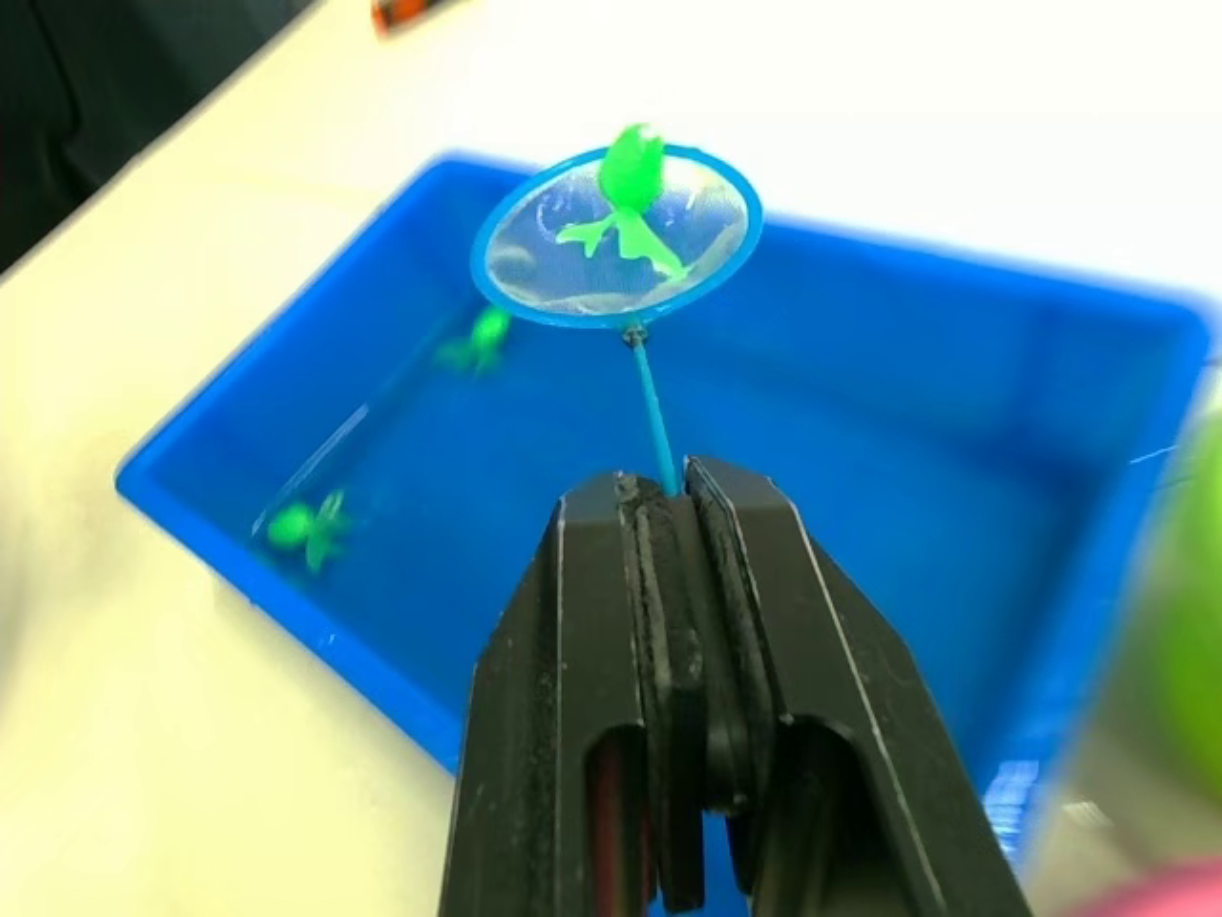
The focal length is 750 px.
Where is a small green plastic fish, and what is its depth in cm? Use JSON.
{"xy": [294, 530], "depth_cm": 30.5}
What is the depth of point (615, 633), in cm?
6.1
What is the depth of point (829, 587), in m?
0.07
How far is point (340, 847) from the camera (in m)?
0.24
